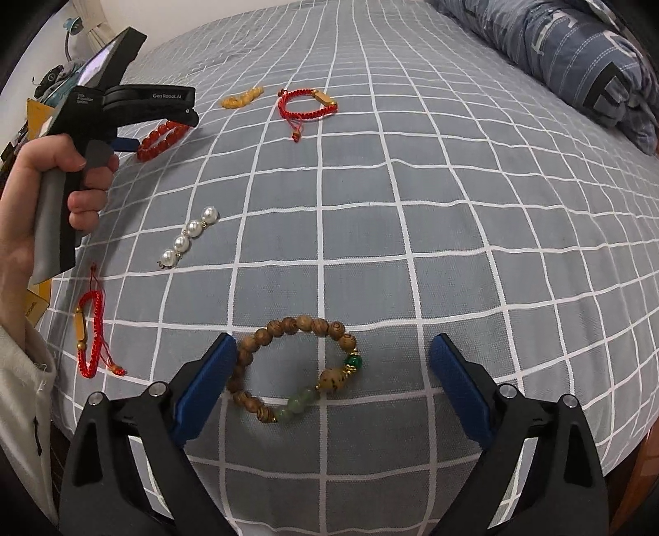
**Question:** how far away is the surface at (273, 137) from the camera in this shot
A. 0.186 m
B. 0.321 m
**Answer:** A

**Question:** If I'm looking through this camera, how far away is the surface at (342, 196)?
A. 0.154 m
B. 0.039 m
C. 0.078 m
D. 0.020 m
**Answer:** A

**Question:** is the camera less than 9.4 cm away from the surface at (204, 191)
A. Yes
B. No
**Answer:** B

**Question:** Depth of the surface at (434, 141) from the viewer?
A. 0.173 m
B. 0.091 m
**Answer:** A

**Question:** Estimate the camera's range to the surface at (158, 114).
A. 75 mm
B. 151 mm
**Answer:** B

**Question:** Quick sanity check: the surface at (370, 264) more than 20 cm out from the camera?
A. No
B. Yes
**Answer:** A

